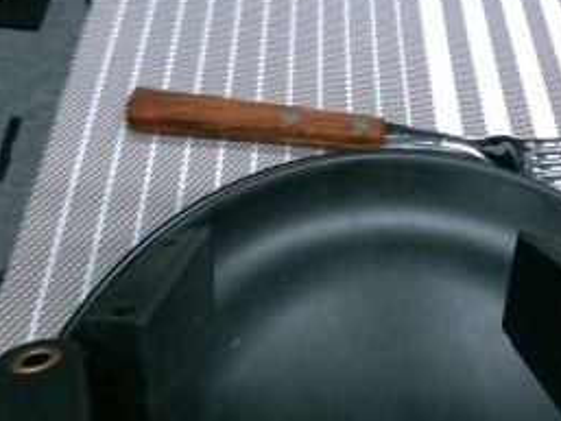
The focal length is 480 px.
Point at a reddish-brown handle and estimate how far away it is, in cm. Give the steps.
Location: (166, 112)
Edges: (127, 107), (385, 138)
Span in pixels = √((385 − 127)² + (138 − 107)²) = 260 px
Real span ≈ 9.8 cm
Depth = focal length × real span ÷ span in pixels = 480 × 9.8 ÷ 260 = 18.1 cm
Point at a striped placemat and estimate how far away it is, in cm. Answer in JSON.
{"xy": [529, 59], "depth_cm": 22.8}
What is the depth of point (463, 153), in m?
0.19
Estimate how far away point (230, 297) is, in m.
0.15
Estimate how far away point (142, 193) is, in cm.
17.2
